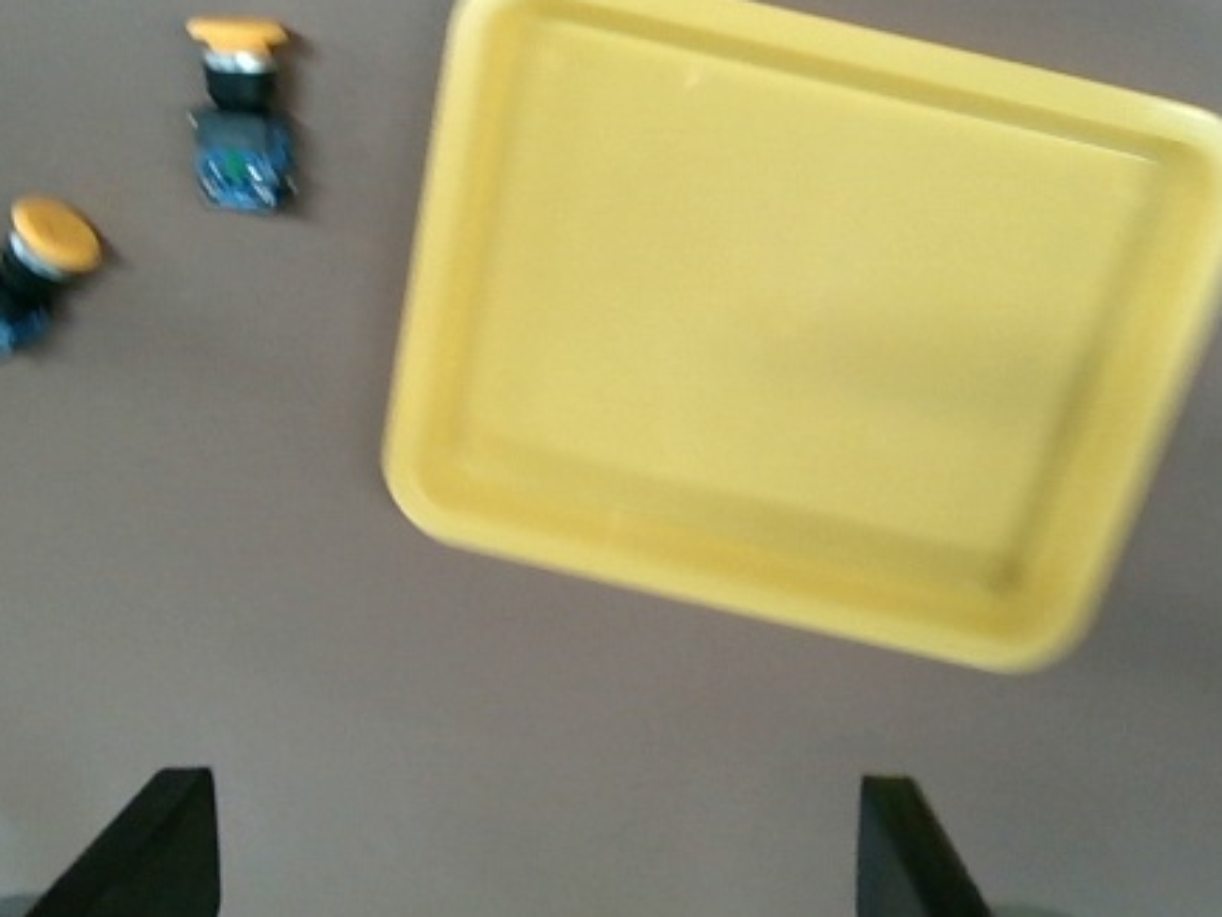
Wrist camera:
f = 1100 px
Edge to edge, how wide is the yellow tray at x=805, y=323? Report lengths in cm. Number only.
33.8

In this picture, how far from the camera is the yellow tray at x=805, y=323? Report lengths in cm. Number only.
49.9

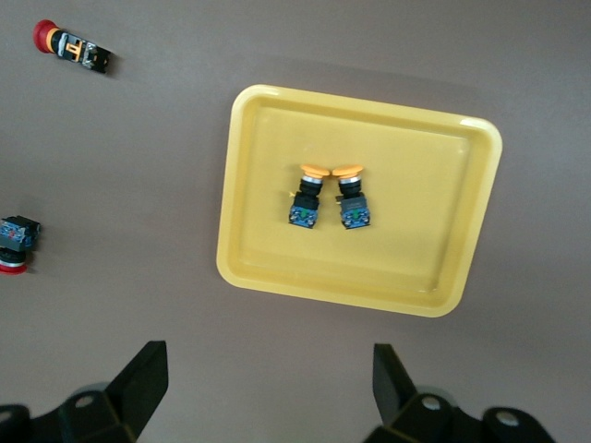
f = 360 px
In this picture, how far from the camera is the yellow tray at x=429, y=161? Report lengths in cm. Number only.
46.8

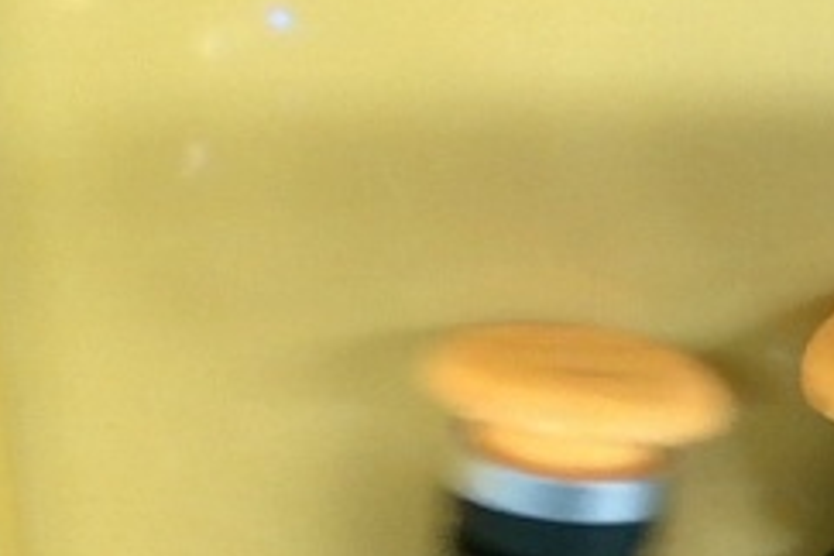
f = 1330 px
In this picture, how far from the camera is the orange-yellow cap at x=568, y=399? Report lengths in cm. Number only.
18.6

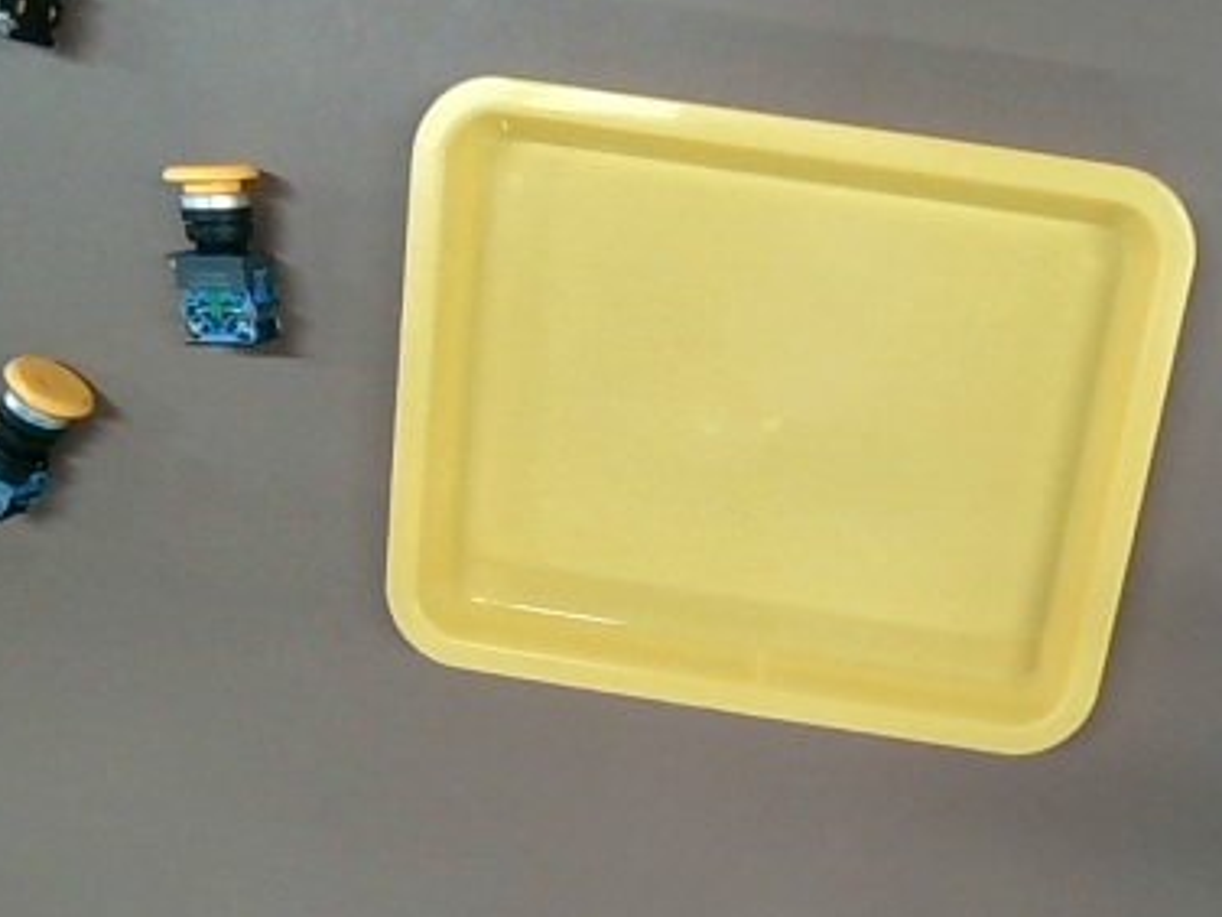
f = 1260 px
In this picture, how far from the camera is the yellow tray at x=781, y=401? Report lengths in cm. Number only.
58.1

